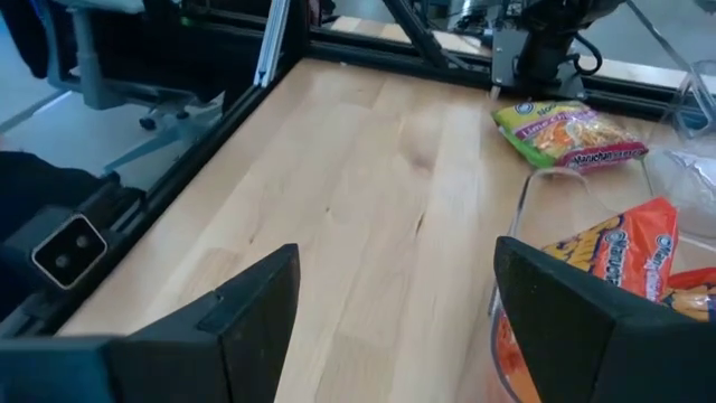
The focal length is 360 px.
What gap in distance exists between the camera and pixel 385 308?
276mm

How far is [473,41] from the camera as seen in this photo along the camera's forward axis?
61.6 cm

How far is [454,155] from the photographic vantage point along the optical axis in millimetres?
414

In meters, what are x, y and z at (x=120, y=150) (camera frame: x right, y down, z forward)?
(-1.005, -0.212, 1.525)

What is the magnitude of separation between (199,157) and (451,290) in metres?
0.286

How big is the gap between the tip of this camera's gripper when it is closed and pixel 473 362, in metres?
0.184

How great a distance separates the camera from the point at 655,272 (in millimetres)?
182

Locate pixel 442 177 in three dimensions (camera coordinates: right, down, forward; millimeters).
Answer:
(91, -25, 386)

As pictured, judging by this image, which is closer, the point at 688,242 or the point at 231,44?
the point at 688,242

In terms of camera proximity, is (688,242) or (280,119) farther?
(280,119)

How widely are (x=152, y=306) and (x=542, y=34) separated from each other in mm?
520

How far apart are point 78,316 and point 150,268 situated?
55 millimetres

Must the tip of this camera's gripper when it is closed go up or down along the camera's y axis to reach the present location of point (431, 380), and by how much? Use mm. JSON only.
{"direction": "down", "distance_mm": 101}

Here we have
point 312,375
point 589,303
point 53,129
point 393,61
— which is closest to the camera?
point 589,303

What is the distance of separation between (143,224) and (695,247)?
50.6 cm

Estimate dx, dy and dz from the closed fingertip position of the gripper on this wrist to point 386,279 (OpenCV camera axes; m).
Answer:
(0.013, 0.045, 0.186)

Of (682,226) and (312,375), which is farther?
(682,226)

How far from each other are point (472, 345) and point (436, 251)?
0.276 ft

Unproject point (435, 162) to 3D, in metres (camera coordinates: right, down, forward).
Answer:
(0.087, -0.042, 0.403)

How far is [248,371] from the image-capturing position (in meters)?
0.069

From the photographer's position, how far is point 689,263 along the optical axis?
12.70 inches

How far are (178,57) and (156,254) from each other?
48.8 cm

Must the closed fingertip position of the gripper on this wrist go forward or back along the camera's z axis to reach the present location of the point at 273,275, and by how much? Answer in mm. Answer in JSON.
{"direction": "back", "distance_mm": 27}

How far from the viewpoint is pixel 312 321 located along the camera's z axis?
265 mm

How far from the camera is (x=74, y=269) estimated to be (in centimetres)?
25.9

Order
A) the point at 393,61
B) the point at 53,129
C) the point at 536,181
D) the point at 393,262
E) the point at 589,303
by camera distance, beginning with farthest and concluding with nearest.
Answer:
1. the point at 53,129
2. the point at 393,61
3. the point at 536,181
4. the point at 393,262
5. the point at 589,303

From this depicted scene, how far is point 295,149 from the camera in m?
0.407
